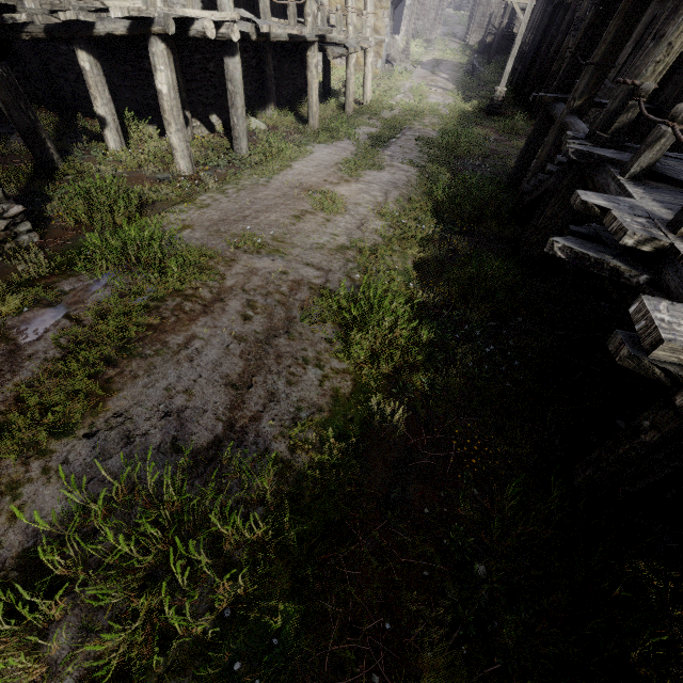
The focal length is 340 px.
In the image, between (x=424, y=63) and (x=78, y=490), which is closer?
(x=78, y=490)

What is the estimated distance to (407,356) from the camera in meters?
4.20

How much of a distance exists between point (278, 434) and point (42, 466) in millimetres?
1869

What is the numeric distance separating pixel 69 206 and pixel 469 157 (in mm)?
11788

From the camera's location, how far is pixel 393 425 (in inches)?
140

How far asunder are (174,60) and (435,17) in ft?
149

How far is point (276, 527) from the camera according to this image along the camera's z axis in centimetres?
266

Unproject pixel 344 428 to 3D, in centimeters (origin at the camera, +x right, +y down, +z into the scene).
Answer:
(3, 87, 341)

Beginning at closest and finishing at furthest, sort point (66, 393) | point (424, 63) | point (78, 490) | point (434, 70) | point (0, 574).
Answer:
point (0, 574)
point (78, 490)
point (66, 393)
point (434, 70)
point (424, 63)

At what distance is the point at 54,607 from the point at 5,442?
4.88ft

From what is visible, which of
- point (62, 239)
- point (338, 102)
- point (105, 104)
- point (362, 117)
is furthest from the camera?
point (338, 102)

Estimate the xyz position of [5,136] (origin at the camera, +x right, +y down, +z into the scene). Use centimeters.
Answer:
(-835, -511, 849)

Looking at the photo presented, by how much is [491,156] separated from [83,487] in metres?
15.1

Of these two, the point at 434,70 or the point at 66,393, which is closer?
the point at 66,393

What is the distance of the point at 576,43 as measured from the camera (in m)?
7.87

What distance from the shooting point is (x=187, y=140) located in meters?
7.79

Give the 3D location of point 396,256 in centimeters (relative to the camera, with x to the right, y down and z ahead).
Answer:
(98, -152, 611)

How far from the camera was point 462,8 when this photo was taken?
67.1 m

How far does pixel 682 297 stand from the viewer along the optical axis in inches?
106

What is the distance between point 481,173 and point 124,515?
12.6 metres

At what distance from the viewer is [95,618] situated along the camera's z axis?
2051mm

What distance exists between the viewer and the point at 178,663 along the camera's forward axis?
6.69ft

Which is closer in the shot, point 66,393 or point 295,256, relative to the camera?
point 66,393
